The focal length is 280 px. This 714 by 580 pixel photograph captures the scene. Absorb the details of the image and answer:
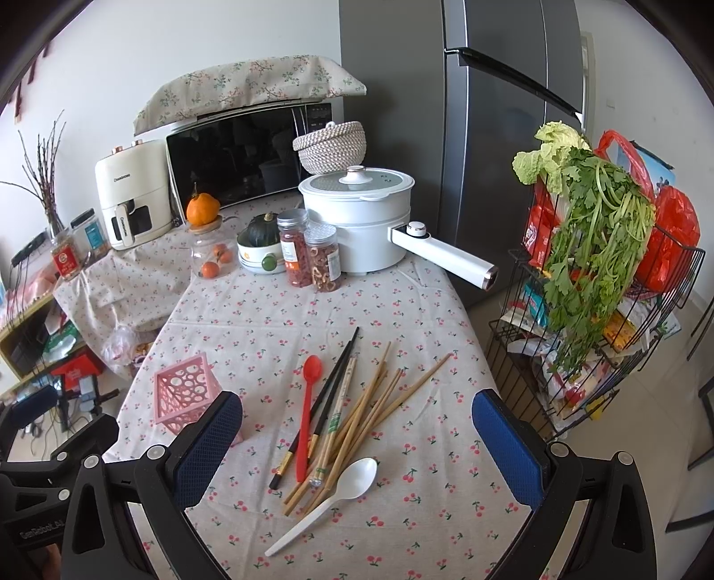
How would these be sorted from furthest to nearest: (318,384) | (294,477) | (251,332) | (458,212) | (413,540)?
(458,212) → (251,332) → (318,384) → (294,477) → (413,540)

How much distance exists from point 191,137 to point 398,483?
0.784 m

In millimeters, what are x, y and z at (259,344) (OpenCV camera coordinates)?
(-163, 50, 429)

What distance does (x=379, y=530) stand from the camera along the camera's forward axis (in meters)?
0.213

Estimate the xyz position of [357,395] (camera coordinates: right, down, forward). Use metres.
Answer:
(-0.002, 0.108, 0.354)

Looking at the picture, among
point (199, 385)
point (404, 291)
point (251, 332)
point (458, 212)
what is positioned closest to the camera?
point (199, 385)

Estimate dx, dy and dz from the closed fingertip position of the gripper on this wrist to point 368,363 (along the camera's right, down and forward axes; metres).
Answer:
(0.013, 0.035, 0.267)

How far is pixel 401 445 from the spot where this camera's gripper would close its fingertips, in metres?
0.208

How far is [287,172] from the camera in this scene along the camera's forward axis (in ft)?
2.188

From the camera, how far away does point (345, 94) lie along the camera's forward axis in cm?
54.5

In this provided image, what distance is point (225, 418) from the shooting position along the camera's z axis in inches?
3.60

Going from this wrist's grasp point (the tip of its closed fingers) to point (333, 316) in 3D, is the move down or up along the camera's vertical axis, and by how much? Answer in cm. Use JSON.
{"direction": "up", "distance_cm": 3.4}

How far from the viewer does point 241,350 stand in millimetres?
418

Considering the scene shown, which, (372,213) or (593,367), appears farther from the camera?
(372,213)

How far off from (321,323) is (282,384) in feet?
0.434

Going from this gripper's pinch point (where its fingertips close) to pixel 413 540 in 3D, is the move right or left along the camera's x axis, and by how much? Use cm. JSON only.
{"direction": "right", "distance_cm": 5.3}

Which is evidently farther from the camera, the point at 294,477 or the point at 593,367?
the point at 593,367

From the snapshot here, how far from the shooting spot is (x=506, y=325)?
0.529 metres

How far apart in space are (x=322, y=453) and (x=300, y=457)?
25mm

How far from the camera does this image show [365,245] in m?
0.506

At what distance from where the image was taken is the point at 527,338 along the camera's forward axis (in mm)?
451

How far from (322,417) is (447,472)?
6.54 inches

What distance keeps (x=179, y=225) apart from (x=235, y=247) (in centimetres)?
24.9

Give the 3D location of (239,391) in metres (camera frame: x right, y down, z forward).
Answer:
(-0.172, 0.110, 0.360)

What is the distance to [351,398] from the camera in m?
0.352

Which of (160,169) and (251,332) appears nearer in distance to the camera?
(251,332)

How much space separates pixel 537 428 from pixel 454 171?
60.3 cm
